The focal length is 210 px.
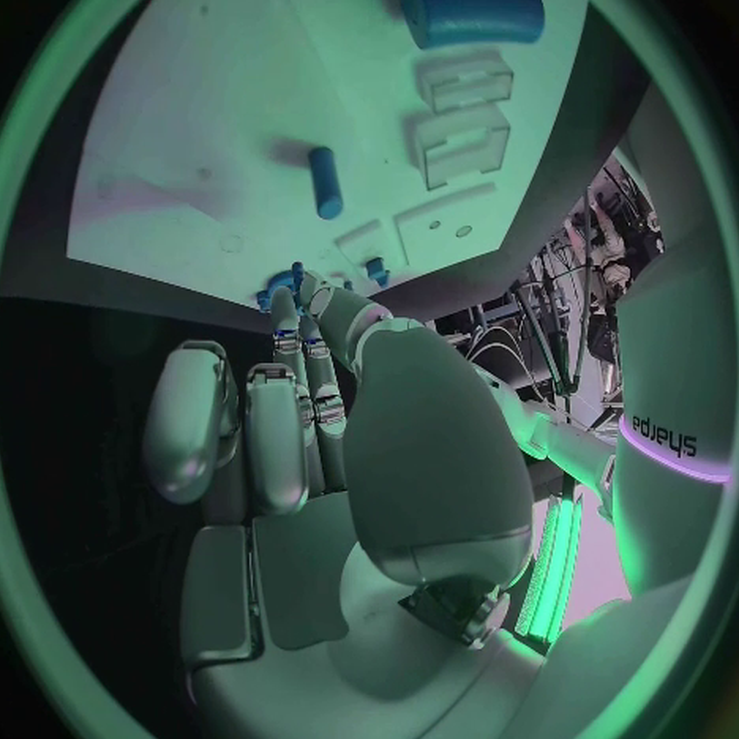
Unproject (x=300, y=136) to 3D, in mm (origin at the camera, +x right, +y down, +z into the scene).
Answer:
(-41, -115, 96)

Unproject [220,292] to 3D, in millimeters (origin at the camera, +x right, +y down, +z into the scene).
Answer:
(-192, -79, 226)

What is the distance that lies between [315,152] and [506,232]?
297 millimetres

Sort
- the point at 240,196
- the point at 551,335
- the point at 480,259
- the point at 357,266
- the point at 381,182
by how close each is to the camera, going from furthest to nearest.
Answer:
the point at 551,335 → the point at 480,259 → the point at 357,266 → the point at 381,182 → the point at 240,196

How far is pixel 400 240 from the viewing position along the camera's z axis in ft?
0.776

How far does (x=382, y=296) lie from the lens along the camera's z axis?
406 mm

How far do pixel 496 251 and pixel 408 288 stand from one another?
17.9 cm

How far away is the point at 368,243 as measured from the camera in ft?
0.747

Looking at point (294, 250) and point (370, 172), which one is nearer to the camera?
point (370, 172)

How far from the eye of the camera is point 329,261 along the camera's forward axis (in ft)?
0.799

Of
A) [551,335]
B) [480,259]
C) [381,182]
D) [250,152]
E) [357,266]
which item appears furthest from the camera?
[551,335]

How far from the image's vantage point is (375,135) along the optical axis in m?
0.110

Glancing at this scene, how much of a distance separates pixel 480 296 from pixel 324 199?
617 mm

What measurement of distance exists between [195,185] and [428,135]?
16.0 cm

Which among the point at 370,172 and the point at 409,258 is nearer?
the point at 370,172

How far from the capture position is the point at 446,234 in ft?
0.783

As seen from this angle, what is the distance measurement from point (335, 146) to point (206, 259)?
15.4 cm

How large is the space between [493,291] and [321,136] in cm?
62.2

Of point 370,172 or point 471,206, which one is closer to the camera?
point 370,172

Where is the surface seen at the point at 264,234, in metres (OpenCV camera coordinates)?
(-0.097, -0.101, 0.168)

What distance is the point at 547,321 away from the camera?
700mm

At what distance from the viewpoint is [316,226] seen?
7.18 inches

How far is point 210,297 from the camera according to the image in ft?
0.756
